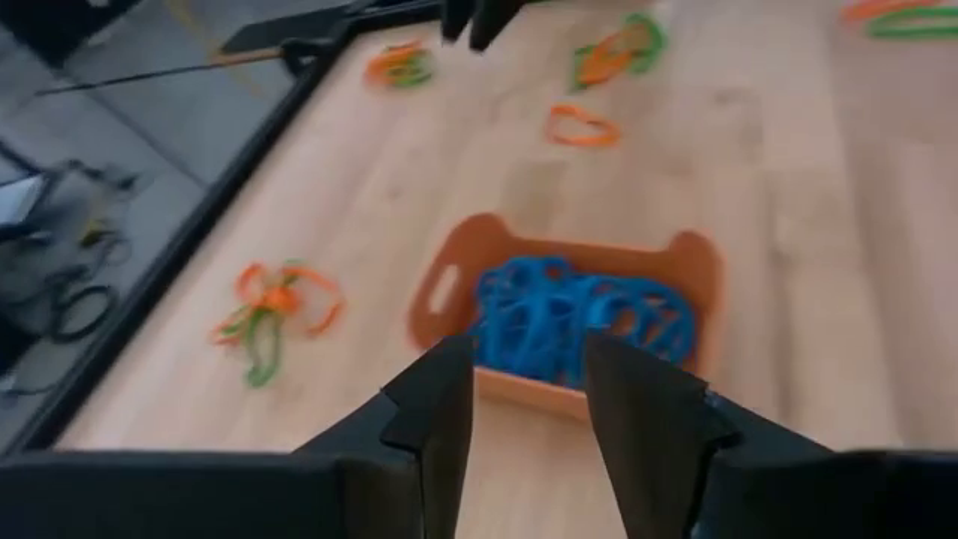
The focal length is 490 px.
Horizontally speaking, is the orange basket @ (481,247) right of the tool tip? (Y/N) N.
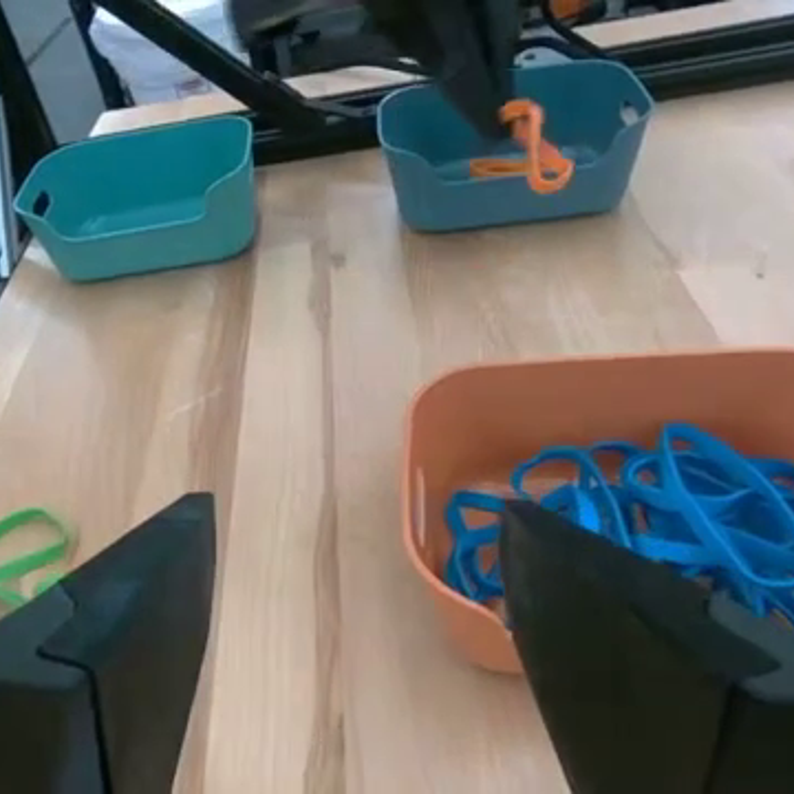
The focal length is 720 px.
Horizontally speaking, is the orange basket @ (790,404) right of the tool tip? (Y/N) Y.
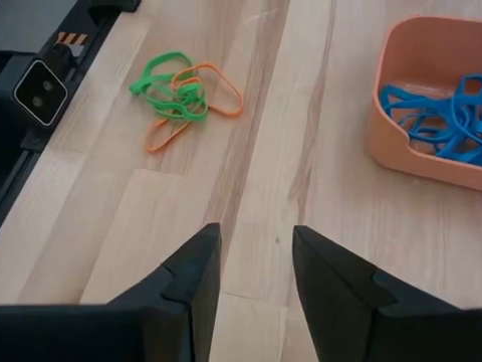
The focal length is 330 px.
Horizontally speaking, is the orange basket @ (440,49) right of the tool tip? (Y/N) Y.
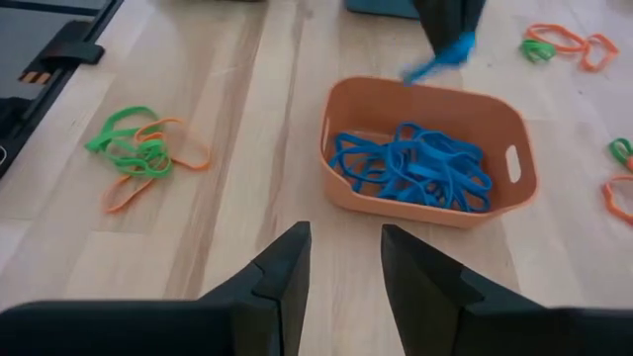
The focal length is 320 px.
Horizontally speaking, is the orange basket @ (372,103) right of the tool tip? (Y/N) Y.
